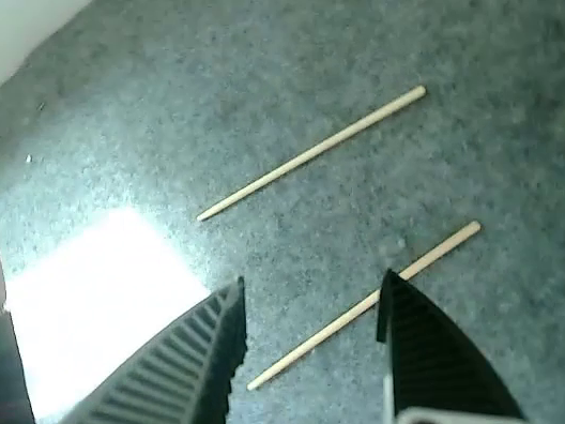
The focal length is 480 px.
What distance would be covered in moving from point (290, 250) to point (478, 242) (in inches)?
5.29

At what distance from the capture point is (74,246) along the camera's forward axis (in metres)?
0.486

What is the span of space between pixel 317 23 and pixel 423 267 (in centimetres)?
21.2

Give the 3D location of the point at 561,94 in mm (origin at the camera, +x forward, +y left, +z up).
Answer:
(302, -175, 74)

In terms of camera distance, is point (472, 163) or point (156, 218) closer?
point (472, 163)

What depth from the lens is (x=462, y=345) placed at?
10.0 cm

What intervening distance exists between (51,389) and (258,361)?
0.241 meters

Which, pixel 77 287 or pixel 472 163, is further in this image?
pixel 77 287

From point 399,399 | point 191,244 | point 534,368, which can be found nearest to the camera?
point 399,399

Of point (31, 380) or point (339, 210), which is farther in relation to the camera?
point (31, 380)

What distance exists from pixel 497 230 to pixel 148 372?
264 mm

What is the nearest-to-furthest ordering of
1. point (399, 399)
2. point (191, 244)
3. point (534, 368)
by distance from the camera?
point (399, 399) → point (534, 368) → point (191, 244)

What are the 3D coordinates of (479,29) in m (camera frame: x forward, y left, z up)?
(0.333, -0.136, 0.126)

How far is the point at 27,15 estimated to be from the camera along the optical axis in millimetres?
579

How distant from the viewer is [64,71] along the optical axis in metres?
0.549

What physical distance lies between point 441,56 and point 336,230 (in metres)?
0.144

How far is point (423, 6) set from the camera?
35.3cm

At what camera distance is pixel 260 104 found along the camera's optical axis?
0.407m

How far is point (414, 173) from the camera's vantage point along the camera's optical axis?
13.08 inches

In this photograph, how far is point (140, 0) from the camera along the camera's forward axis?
0.502 m

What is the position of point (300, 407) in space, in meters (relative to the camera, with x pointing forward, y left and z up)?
(0.342, -0.013, -0.138)

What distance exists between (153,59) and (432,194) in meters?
0.305

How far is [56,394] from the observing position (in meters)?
0.475
